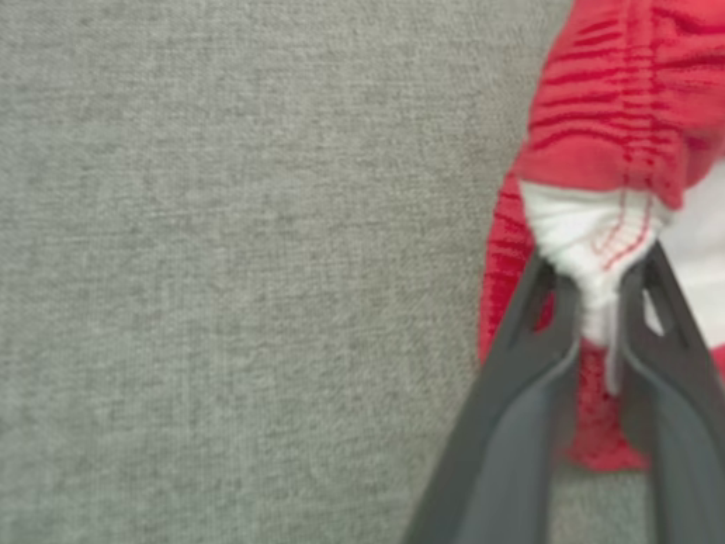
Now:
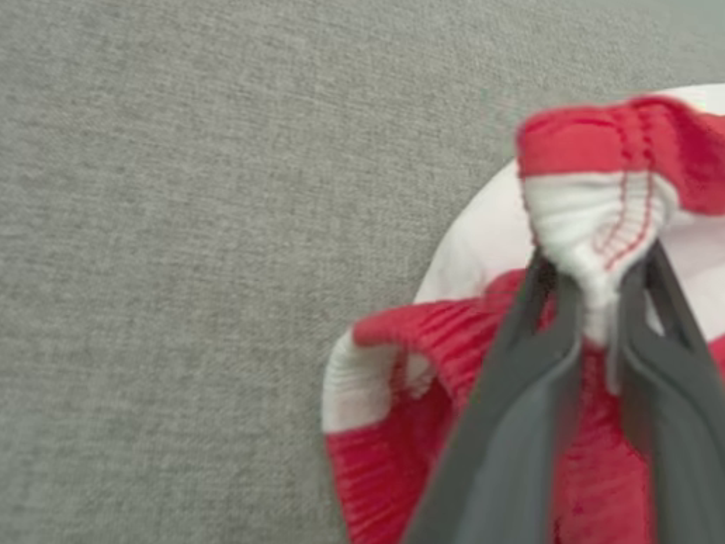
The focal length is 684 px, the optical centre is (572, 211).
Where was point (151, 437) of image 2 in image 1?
[394, 102]
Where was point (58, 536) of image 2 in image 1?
[351, 162]
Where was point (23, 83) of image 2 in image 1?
out of view
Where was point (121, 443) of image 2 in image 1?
[374, 106]
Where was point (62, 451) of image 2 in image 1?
[334, 114]
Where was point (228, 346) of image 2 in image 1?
[429, 42]
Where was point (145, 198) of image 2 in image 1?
out of view
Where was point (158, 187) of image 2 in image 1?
out of view
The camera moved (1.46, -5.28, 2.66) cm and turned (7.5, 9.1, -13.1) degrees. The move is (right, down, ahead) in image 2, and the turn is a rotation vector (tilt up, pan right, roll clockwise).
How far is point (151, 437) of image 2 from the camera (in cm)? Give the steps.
Match in image 1: (394, 102)
Lens distortion: too large to triangulate
Estimated depth ≈ 11.1 cm
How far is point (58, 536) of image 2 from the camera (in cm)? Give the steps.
Match in image 1: (351, 162)
Lens distortion: too large to triangulate
Estimated depth ≈ 9.7 cm
